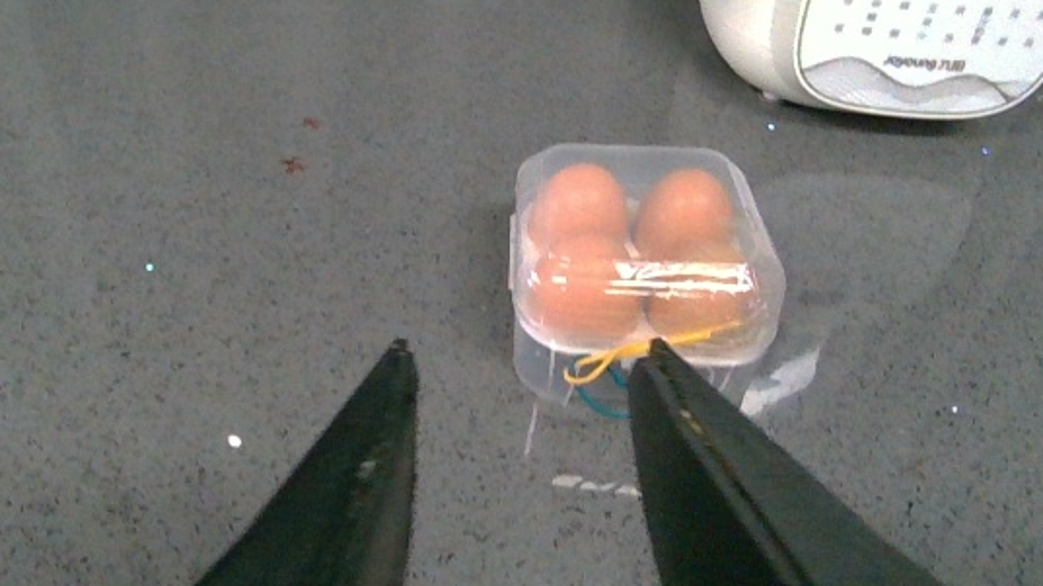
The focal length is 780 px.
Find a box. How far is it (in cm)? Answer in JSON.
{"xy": [637, 242], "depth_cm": 30.3}
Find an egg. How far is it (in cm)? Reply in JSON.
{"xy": [580, 201], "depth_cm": 32.0}
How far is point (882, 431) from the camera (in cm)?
30.0
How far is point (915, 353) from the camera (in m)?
0.334
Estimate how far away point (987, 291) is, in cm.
37.0
